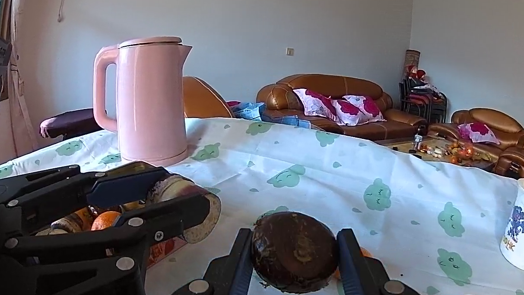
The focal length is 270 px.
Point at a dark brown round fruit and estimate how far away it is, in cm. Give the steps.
Location: (294, 251)
Edge pixels: (252, 252), (338, 252)
Size in pixels = 338 − 252 = 86 px
Real size ≈ 3.6 cm
Distance = focal length × real size / size in pixels = 270 × 3.6 / 86 = 11.3 cm
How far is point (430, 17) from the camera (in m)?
3.639
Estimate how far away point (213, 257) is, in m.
0.243
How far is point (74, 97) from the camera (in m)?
1.720
